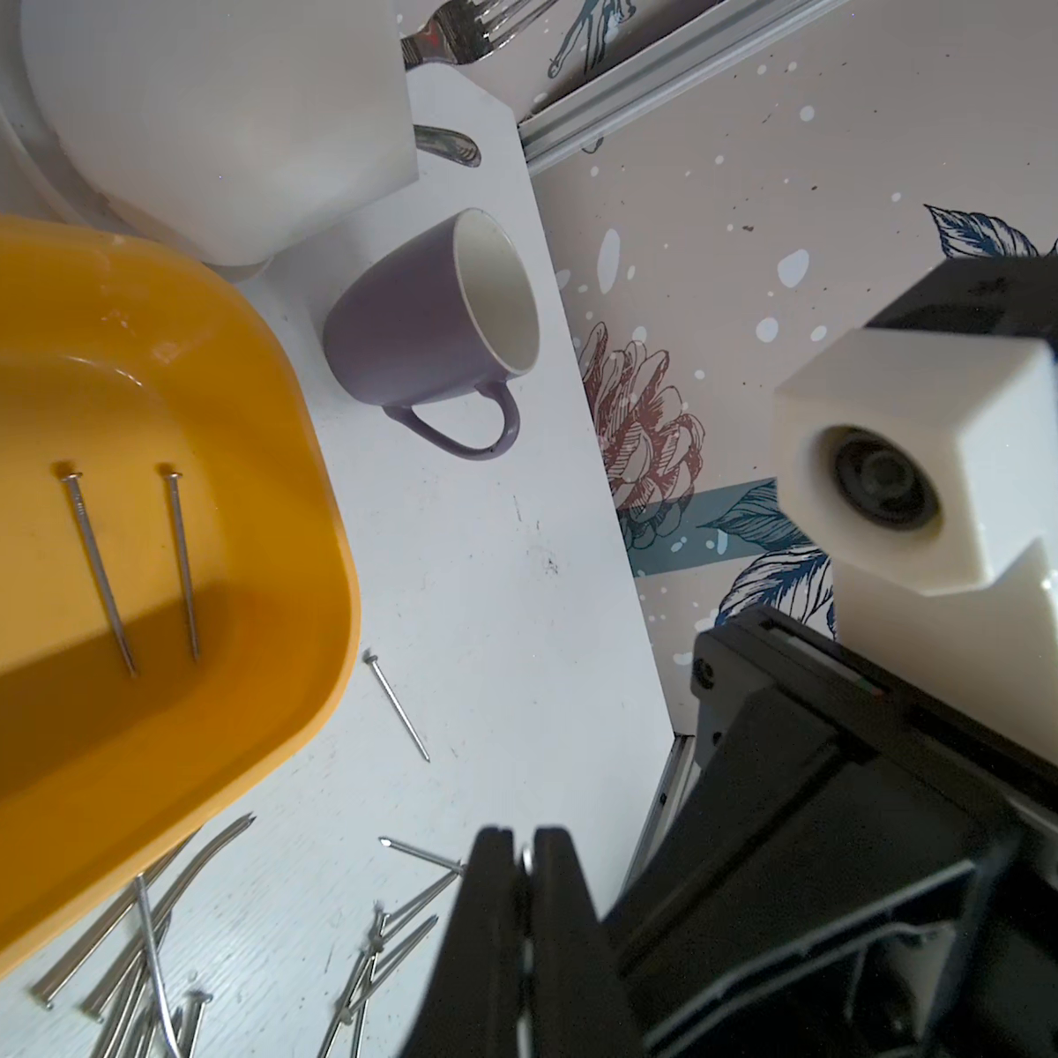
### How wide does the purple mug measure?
97 millimeters

